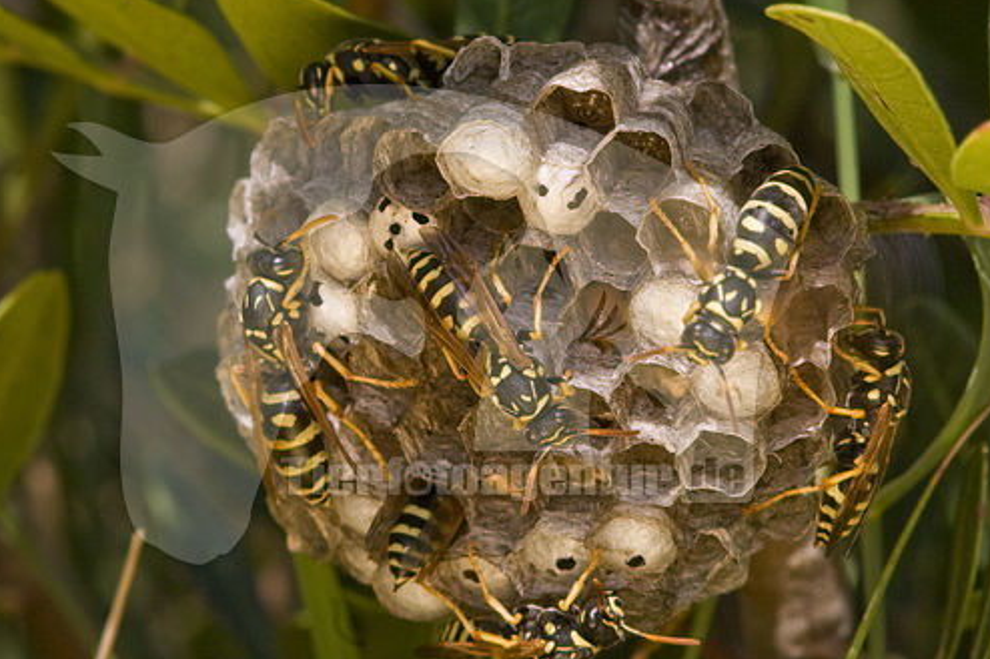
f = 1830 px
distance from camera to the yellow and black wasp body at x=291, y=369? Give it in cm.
Roughly 10.3 centimeters.
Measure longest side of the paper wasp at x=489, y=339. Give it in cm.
Estimated 1.6 centimeters.
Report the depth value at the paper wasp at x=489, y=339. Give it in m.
The camera is 0.099 meters from the paper wasp at x=489, y=339.
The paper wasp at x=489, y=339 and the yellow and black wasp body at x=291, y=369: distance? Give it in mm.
Just about 12 millimeters.
